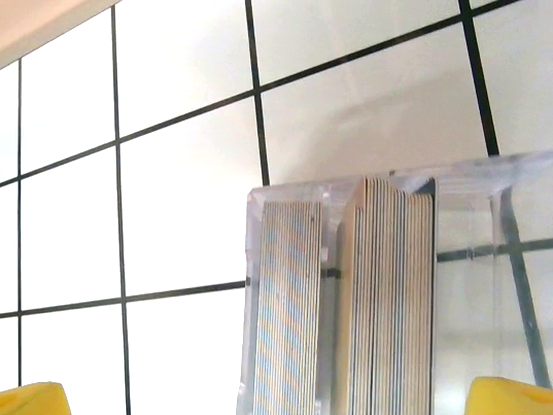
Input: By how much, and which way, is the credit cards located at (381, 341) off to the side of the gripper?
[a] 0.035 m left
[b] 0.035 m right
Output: [b] 0.035 m right
